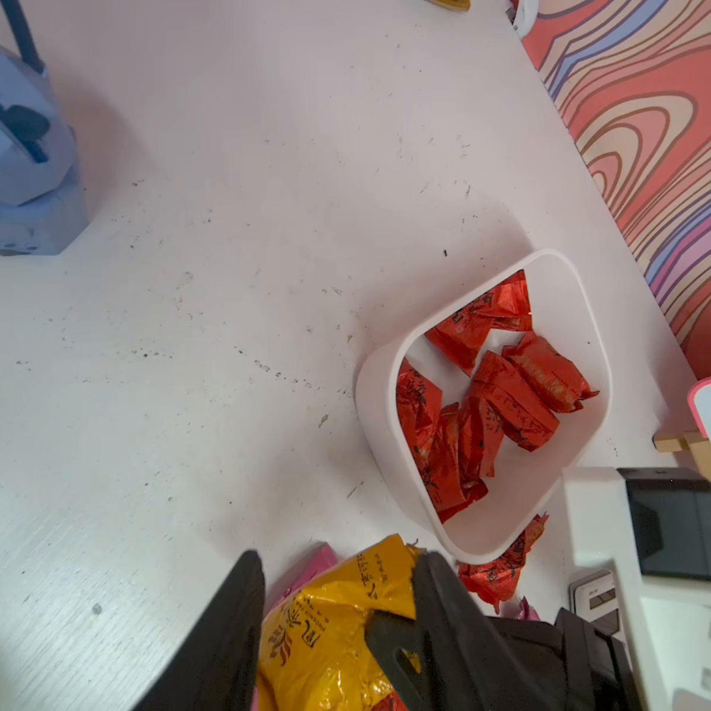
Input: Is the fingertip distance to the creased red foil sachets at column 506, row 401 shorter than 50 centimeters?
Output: Yes
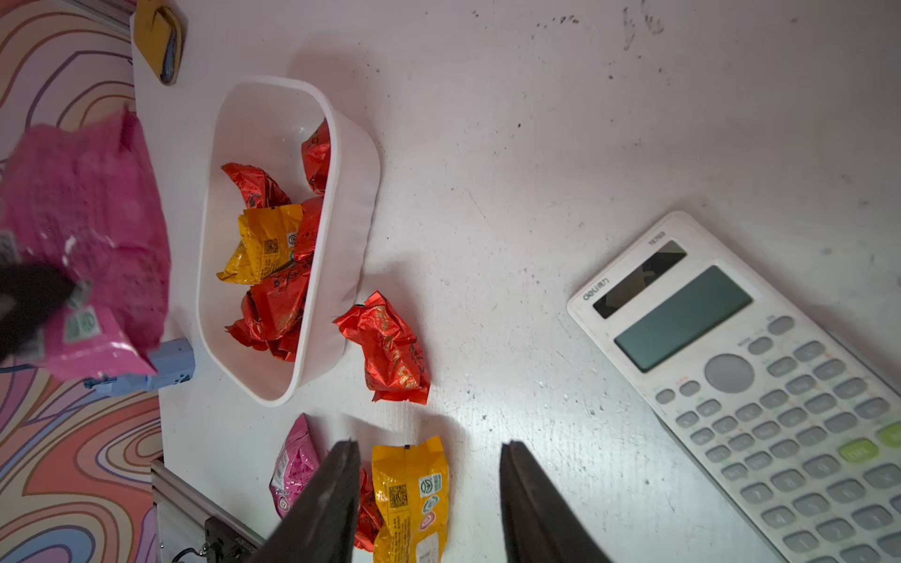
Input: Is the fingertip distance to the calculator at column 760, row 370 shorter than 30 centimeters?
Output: Yes
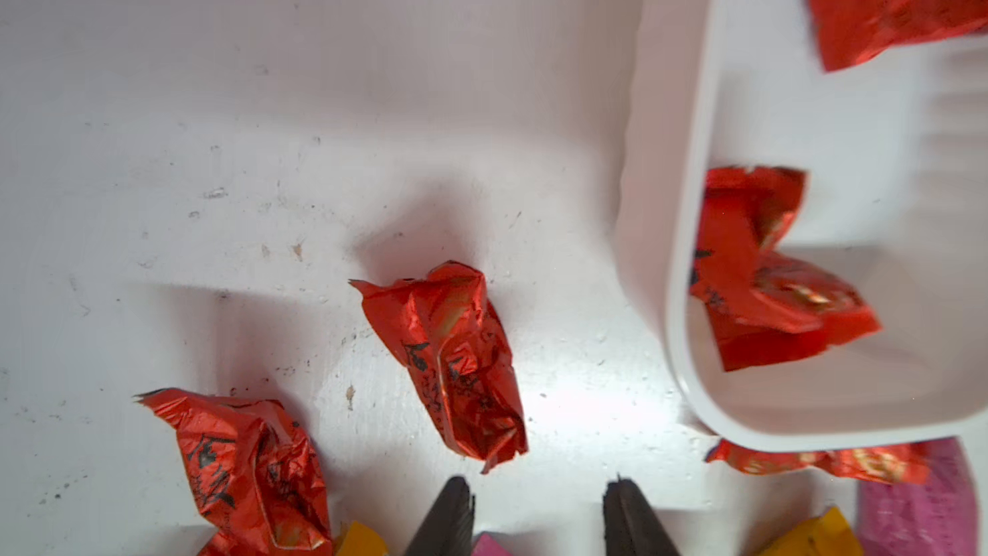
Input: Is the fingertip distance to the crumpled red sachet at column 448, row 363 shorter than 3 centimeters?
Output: No
